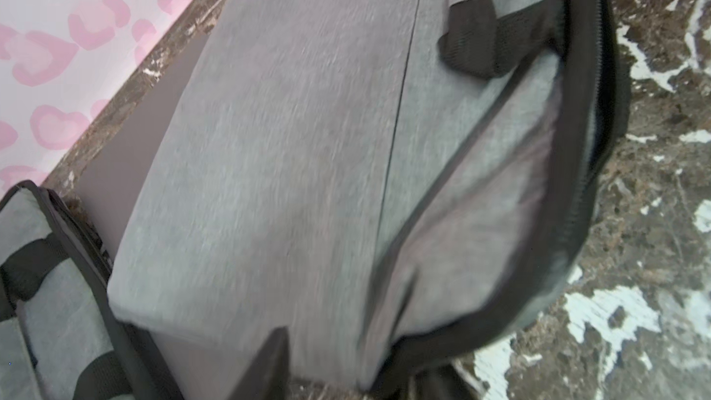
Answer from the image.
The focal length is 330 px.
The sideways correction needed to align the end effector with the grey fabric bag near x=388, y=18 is 2.0cm to the right.
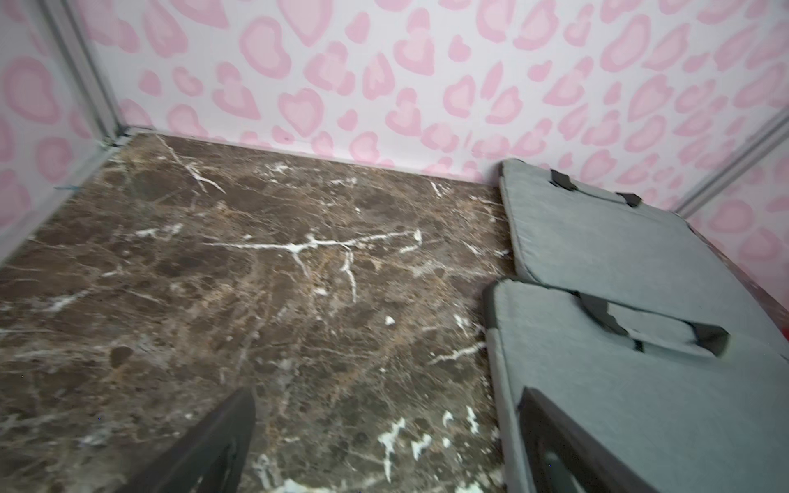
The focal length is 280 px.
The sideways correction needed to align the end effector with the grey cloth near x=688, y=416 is 30.5cm to the right.
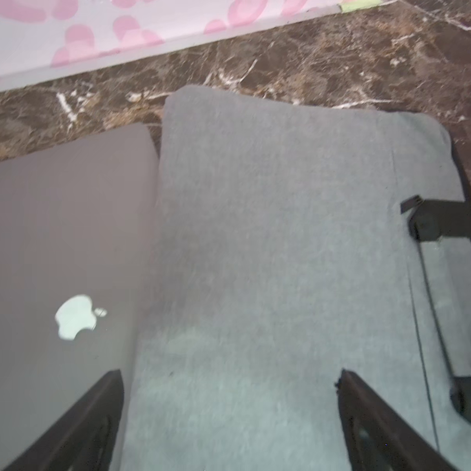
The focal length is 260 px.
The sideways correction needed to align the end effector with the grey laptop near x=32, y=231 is 17.4cm to the left.
